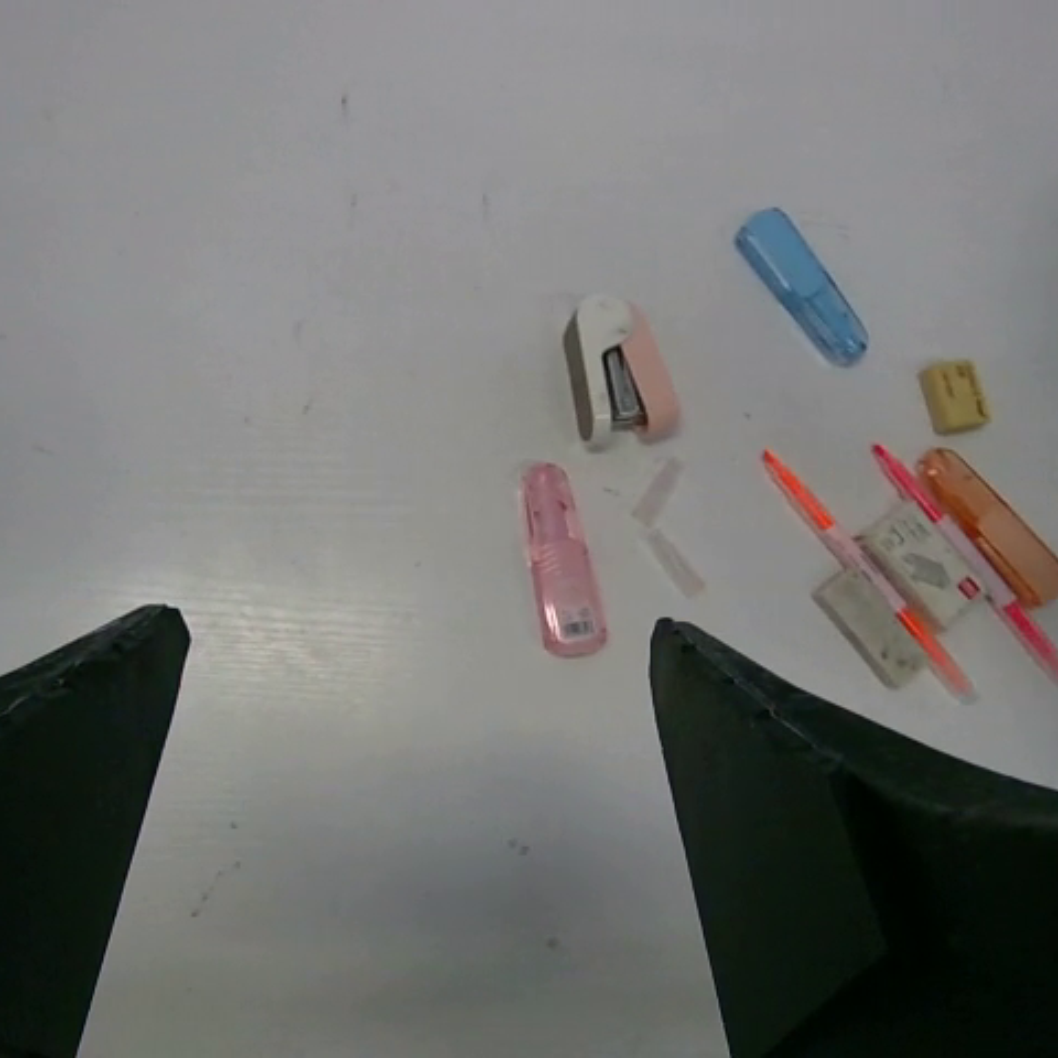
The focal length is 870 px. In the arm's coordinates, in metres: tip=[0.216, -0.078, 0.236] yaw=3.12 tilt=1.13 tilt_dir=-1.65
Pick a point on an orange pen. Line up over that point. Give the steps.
Orange pen: pixel (823, 523)
Going straight down, the gripper lands at: (374, 701)
Offset right in the image ≈ 0.202 m
Offset up in the image ≈ 0.081 m
Image right, in the arm's axes = (cos(yaw), sin(yaw)) = (cos(3.12), sin(3.12)) = (-1.000, 0.022)
Image up, in the arm's axes = (-sin(yaw), cos(yaw)) = (-0.022, -1.000)
Move = offset right × image right + offset up × image up = 0.202 × (-1.000, 0.022) + 0.081 × (-0.022, -1.000) = (-0.204, -0.077) m
Target = tip + move = (0.216, -0.078) + (-0.204, -0.077) = (0.012, -0.155) m
Distance to move = √((-0.204)² + (-0.077)²) = 0.218 m
Lined up before moving (within 0.02 m)? 0.218 ≥ 0.02, so no
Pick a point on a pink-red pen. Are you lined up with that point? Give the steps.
Pink-red pen: pixel (1008, 607)
Going straight down, the gripper lands at: (374, 701)
Offset right in the image ≈ 0.288 m
Offset up in the image ≈ 0.044 m
Image right, in the arm's axes = (cos(yaw), sin(yaw)) = (cos(3.12), sin(3.12)) = (-1.000, 0.022)
Image up, in the arm's axes = (-sin(yaw), cos(yaw)) = (-0.022, -1.000)
Move = offset right × image right + offset up × image up = 0.288 × (-1.000, 0.022) + 0.044 × (-0.022, -1.000) = (-0.289, -0.038) m
Target = tip + move = (0.216, -0.078) + (-0.289, -0.038) = (-0.073, -0.116) m
Distance to move = √((-0.289)² + (-0.038)²) = 0.291 m
Lined up (within 0.02 m)? 0.291 ≥ 0.02, so no
